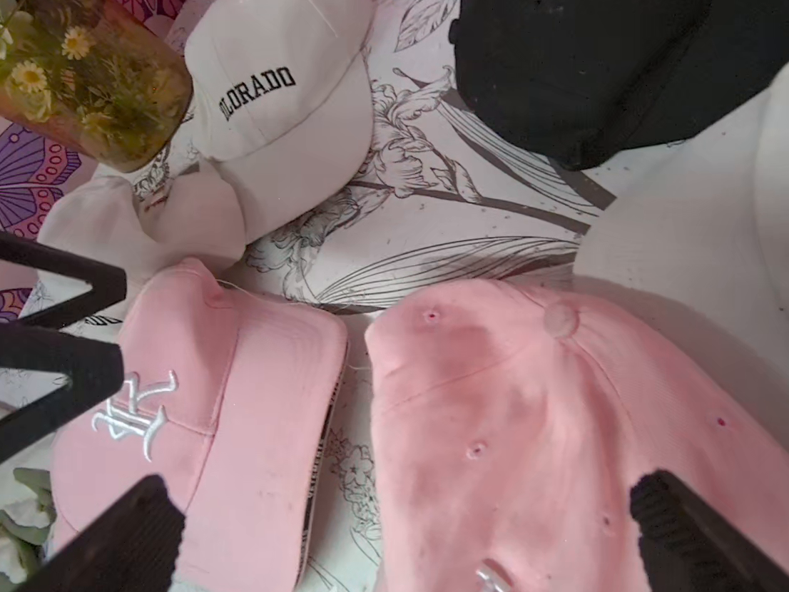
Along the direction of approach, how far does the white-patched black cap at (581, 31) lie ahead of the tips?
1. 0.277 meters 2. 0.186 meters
2

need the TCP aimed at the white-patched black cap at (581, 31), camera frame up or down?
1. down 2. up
2

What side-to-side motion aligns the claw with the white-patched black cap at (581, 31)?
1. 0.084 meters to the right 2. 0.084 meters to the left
1

